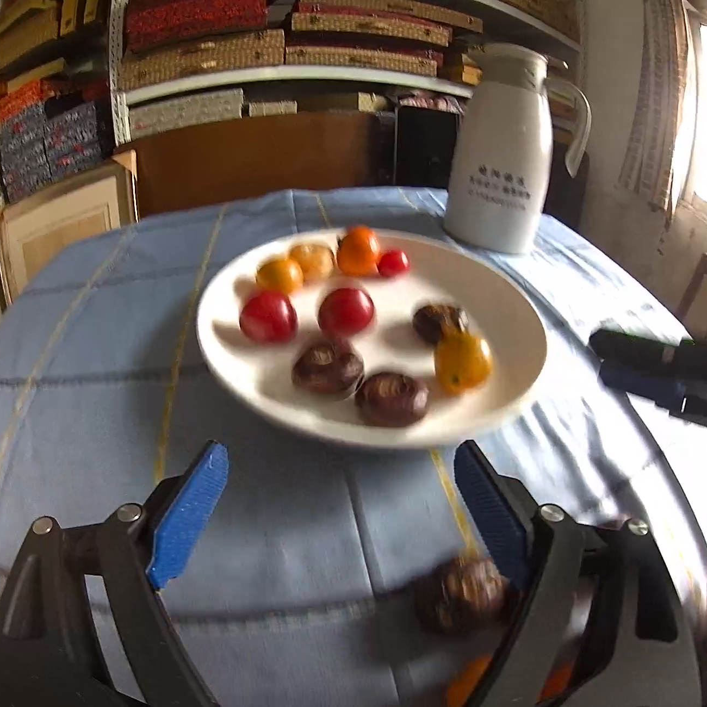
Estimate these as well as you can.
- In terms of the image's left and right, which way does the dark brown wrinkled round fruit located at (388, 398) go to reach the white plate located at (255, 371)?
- Left
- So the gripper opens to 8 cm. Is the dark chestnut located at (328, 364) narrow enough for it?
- Yes
